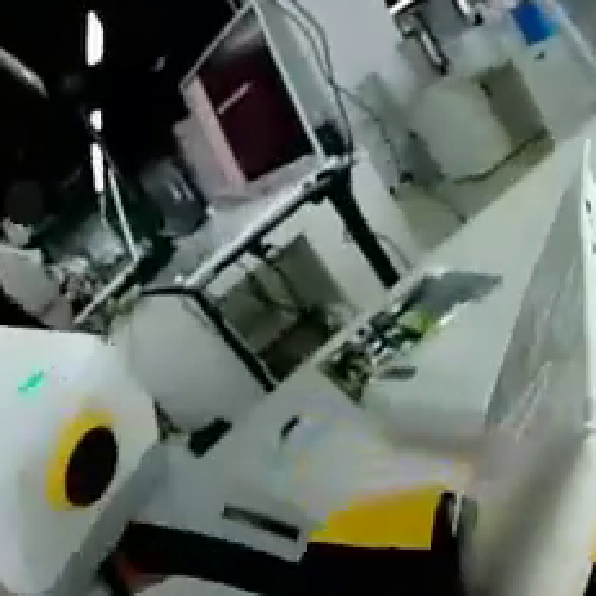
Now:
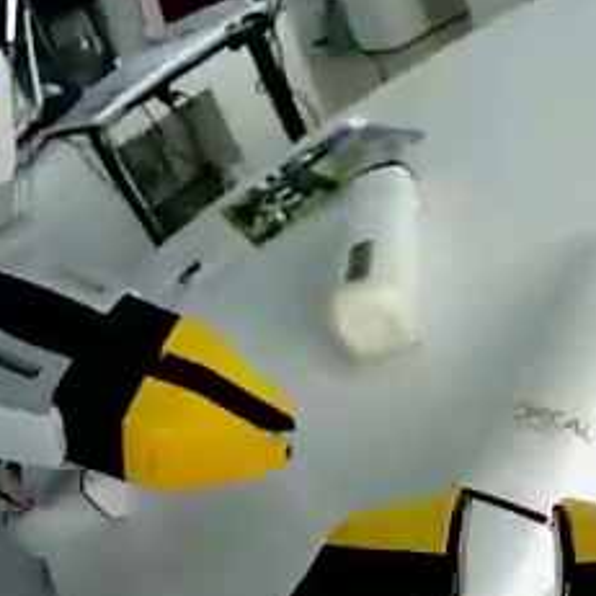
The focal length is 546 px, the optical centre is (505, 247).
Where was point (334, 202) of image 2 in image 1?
[424, 349]
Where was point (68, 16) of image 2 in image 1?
[154, 166]
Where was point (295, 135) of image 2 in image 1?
[387, 281]
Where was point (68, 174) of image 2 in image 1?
[171, 325]
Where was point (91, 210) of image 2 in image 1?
[198, 357]
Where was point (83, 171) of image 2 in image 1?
[186, 321]
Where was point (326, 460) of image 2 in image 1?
out of view
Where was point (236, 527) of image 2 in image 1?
out of view
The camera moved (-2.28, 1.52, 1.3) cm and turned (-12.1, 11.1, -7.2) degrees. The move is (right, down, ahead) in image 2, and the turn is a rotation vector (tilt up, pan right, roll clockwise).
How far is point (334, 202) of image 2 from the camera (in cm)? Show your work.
In image 1: (424, 349)
Lens distortion: too large to triangulate
Estimated depth ≈ 38.5 cm
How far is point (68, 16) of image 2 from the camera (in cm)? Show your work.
In image 1: (154, 166)
Lens distortion: too large to triangulate
Estimated depth ≈ 326.8 cm
